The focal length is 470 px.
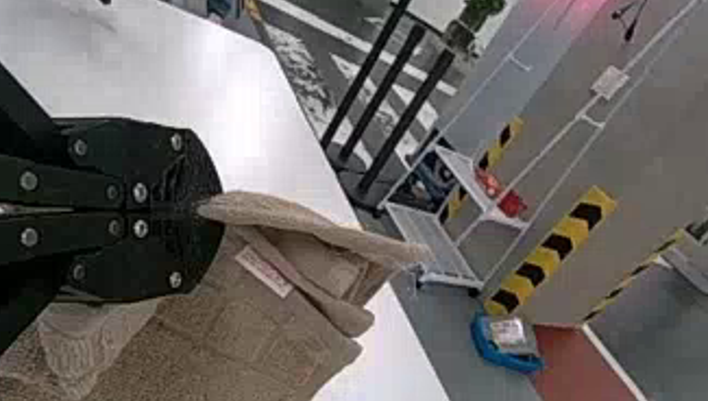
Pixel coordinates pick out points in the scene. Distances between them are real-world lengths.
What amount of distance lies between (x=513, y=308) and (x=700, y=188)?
41.57 inches

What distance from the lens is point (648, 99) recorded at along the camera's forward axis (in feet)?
6.147

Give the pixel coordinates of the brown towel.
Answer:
(208, 349)

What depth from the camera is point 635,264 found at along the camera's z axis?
2416mm

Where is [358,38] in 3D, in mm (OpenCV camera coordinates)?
(66, -2093, 6127)

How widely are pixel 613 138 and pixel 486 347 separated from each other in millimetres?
1049

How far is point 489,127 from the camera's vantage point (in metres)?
2.569

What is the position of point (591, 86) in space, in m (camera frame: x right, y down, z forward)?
(1.089, -0.525, 2.103)

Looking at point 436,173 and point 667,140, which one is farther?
point 436,173

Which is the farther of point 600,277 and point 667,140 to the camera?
point 600,277

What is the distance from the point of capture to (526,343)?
1.987 metres

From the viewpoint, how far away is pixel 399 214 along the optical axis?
2494 millimetres

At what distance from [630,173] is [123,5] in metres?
1.883

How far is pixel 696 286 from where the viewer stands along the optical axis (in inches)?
210.01

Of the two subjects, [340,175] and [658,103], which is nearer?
[658,103]

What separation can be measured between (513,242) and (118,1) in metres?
1.879

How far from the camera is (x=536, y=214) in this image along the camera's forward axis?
7.089 ft

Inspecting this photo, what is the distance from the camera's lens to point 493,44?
2730 millimetres
